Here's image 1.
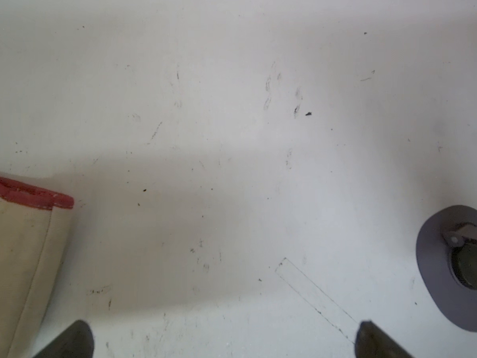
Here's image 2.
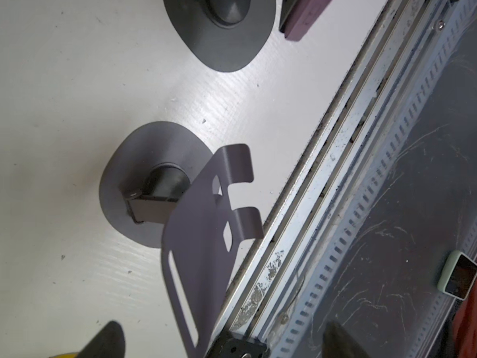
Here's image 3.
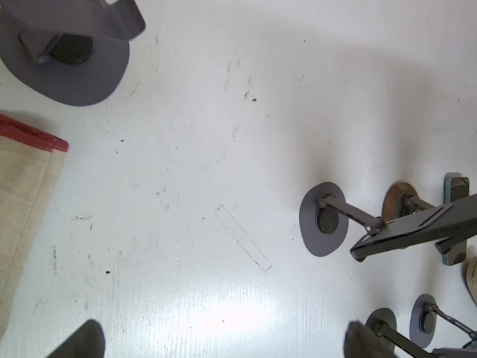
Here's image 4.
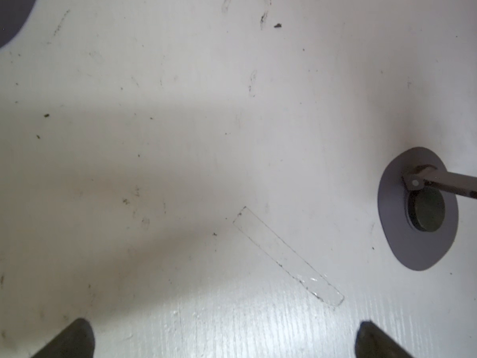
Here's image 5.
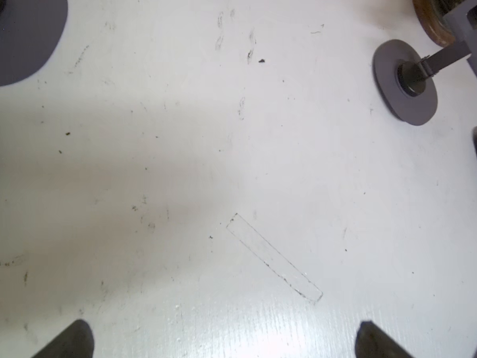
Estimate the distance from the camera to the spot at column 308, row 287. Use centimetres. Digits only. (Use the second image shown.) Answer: 30.0
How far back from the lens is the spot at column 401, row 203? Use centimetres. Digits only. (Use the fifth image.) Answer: 25.8
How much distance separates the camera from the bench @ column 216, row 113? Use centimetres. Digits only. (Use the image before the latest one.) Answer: 14.9
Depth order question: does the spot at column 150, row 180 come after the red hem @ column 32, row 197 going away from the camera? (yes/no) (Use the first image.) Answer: Yes.
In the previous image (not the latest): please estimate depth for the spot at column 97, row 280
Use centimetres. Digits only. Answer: 12.0
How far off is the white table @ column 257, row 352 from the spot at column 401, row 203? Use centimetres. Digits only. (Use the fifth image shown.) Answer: 18.6
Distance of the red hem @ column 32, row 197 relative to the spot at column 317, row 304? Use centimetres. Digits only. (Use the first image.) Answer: 18.8
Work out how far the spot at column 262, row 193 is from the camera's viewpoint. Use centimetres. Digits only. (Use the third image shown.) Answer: 28.6
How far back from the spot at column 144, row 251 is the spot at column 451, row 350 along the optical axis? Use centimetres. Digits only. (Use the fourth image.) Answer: 8.1
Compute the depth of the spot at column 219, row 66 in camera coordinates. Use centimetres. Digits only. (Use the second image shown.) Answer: 19.0
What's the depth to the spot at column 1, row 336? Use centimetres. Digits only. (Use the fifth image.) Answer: 11.4
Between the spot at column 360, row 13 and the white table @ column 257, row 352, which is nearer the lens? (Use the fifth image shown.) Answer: white table @ column 257, row 352
